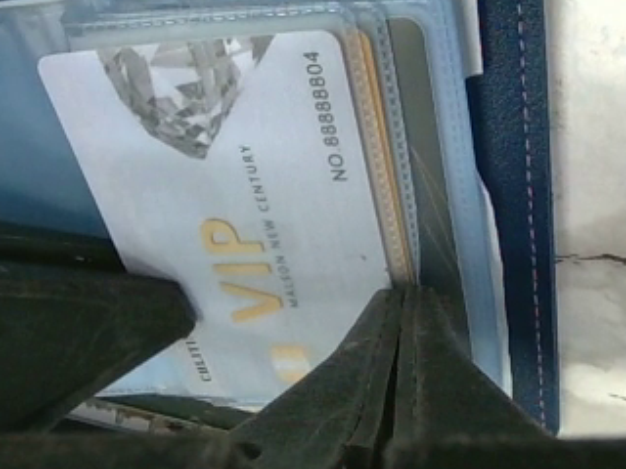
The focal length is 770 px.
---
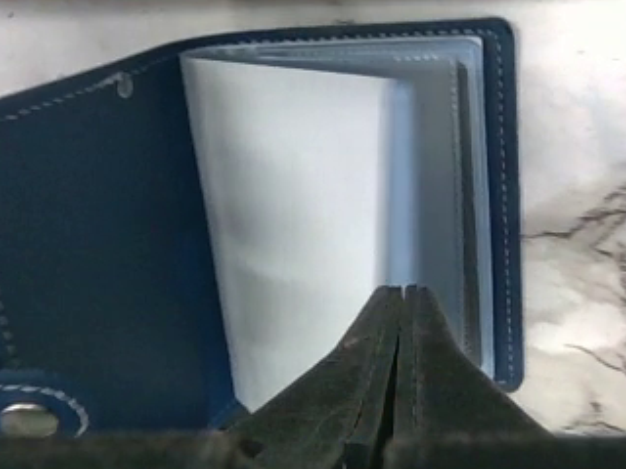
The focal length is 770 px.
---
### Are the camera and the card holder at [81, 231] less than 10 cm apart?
no

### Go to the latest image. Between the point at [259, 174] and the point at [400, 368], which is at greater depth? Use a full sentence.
Of the point at [259, 174] and the point at [400, 368], the more distant from the viewpoint is the point at [259, 174].

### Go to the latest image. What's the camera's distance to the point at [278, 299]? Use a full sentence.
The z-distance from the camera to the point at [278, 299] is 20.3 cm.

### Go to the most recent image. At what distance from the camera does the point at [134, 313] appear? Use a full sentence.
The distance from the camera to the point at [134, 313] is 17.7 cm.

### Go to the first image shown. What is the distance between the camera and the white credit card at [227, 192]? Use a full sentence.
The distance between the camera and the white credit card at [227, 192] comes out to 14.9 cm.

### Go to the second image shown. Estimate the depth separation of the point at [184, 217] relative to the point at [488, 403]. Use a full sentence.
Compared with the point at [488, 403], the point at [184, 217] is farther from the lens by 10.6 cm.

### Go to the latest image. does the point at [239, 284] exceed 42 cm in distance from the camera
no

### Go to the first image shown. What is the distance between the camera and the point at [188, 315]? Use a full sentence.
The point at [188, 315] appears at a camera distance of 17.0 cm.

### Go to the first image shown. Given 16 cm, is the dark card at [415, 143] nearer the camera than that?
yes

